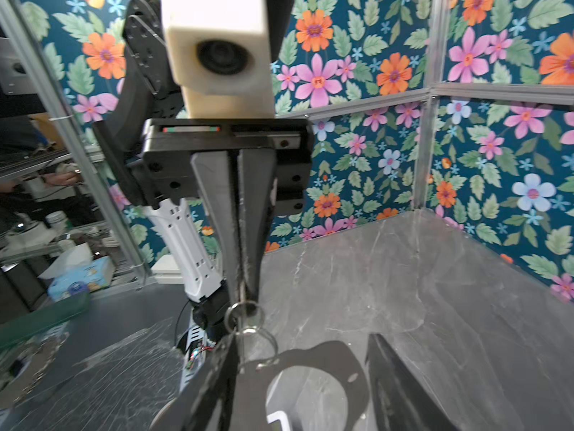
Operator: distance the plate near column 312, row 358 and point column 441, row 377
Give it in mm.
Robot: Roughly 238 millimetres
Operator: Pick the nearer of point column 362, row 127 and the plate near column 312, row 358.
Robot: The plate near column 312, row 358
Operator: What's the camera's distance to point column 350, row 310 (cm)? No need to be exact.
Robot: Roughly 58 centimetres
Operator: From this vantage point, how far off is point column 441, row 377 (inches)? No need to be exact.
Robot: Roughly 17 inches
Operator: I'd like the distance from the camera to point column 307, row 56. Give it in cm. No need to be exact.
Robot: Roughly 66 centimetres
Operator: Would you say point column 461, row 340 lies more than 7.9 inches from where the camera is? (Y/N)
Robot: Y
